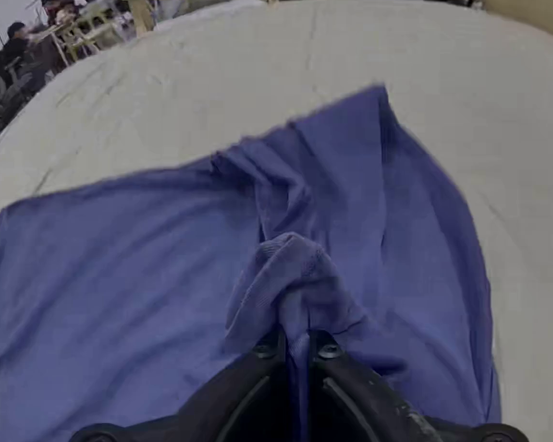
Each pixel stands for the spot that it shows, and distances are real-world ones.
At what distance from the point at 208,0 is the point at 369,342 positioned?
6.167 feet

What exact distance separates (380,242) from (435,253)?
0.109 ft

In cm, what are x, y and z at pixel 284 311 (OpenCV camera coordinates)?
(0.3, 3.8, 11.1)

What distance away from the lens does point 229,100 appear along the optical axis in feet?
0.975

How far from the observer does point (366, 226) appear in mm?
143

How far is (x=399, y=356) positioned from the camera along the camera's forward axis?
108mm

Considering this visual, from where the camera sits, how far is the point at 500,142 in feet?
0.632

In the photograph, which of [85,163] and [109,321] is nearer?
[109,321]

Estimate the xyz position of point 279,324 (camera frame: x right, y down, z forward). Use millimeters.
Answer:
(1, 43, 108)

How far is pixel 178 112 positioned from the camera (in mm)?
306

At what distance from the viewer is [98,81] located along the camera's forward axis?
493 millimetres

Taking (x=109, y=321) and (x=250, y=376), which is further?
(x=109, y=321)

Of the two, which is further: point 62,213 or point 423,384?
point 62,213

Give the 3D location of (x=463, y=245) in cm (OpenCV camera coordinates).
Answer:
(10.6, 1.5, 13.0)

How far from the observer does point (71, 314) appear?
0.577 ft

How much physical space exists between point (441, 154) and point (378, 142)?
9.1cm

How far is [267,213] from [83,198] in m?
0.225

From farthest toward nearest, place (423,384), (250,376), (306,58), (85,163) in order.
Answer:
(306,58), (85,163), (423,384), (250,376)

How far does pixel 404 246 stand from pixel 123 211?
0.227 m

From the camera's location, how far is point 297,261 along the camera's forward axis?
112mm

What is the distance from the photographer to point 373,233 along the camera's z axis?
14.2 centimetres

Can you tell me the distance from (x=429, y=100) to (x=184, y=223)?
0.271 metres

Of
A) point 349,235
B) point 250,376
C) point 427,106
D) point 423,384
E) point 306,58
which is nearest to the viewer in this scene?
point 250,376
